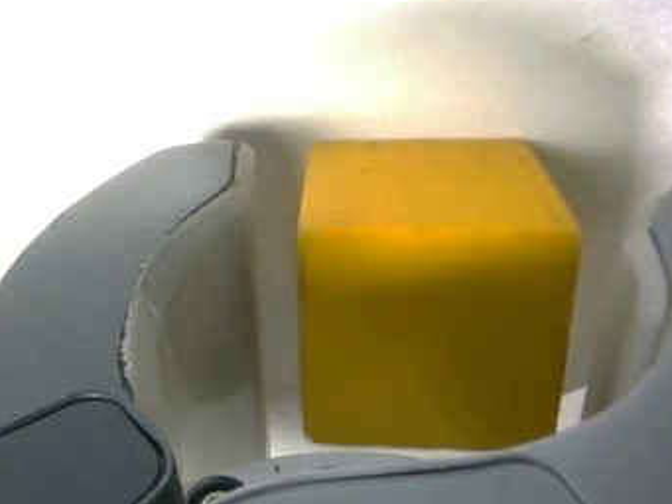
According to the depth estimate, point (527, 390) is twelve centimetres from the camera.
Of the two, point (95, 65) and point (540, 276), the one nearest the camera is point (540, 276).
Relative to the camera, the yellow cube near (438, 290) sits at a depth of eleven centimetres.
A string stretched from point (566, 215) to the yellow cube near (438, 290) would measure two centimetres.
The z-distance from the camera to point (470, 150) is fourteen centimetres.
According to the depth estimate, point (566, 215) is eleven centimetres from the camera.
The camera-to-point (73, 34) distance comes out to fourteen centimetres.
